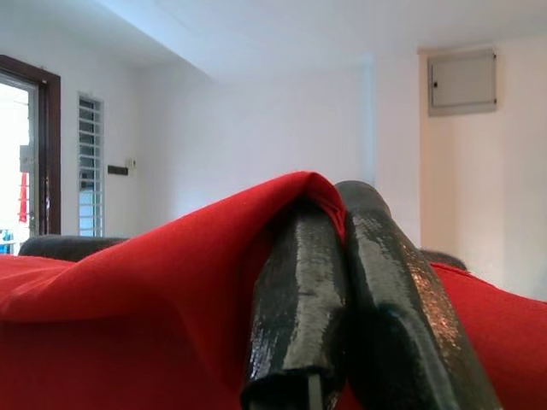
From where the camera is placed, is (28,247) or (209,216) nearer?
(209,216)

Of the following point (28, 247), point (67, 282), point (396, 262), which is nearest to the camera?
point (396, 262)

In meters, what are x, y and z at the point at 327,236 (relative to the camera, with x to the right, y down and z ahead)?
(0.010, 0.007, 0.063)

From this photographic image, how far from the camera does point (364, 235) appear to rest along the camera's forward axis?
0.063 m

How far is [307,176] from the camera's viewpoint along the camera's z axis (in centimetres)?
7.0

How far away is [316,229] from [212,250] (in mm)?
21

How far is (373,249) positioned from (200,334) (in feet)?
0.123

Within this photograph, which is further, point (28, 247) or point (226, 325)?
point (28, 247)

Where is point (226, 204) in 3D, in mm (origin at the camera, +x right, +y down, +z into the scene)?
(-10, 1, 72)

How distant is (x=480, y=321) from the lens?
2.92 inches

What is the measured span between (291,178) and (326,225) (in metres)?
0.012

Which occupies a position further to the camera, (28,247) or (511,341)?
(28,247)

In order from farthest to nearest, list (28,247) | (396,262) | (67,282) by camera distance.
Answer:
(28,247), (67,282), (396,262)

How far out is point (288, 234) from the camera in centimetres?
6.3

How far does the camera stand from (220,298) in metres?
0.068

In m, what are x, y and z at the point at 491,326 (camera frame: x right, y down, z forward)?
(0.046, 0.027, 0.073)

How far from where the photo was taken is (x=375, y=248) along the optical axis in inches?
2.39

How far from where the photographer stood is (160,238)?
0.243 feet

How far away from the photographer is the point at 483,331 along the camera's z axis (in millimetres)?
72

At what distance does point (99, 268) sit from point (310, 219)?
51 mm

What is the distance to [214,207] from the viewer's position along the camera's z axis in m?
0.073
